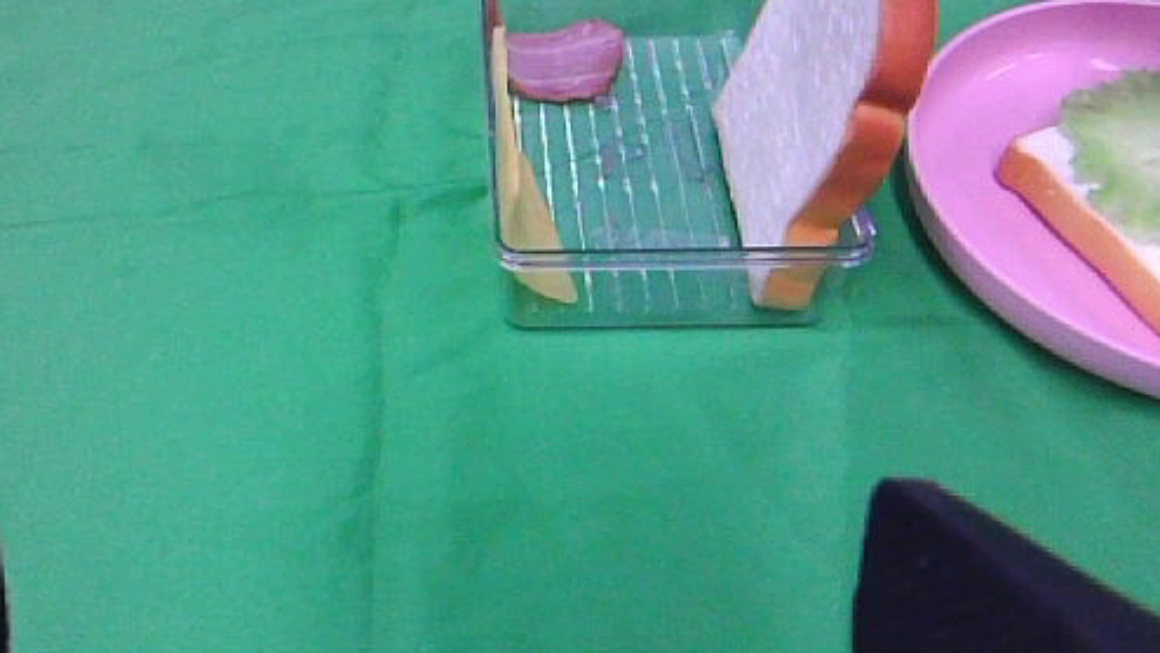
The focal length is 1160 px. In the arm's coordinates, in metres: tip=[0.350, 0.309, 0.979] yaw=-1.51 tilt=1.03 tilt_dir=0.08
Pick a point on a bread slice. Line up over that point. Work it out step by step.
Bread slice: pixel (825, 78)
Where the gripper would land: below the picture
Gap right in the picture ≈ 0.136 m
Gap up in the picture ≈ 0.245 m
Picture right, in the arm's axes = (cos(yaw), sin(yaw)) = (cos(-1.51), sin(-1.51)) = (0.061, -0.998)
Picture up, in the arm's axes = (-sin(yaw), cos(yaw)) = (0.998, 0.061)
Move = gap right × picture right + gap up × picture up = 0.136 × (0.061, -0.998) + 0.245 × (0.998, 0.061) = (0.253, -0.121) m
Target = tip + move = (0.350, 0.309) + (0.253, -0.121) = (0.603, 0.188) m
Distance to move = √(0.253² + (-0.121)²) = 0.280 m
Lined up already (within 0.02 m)? 0.280 ≥ 0.02, so no
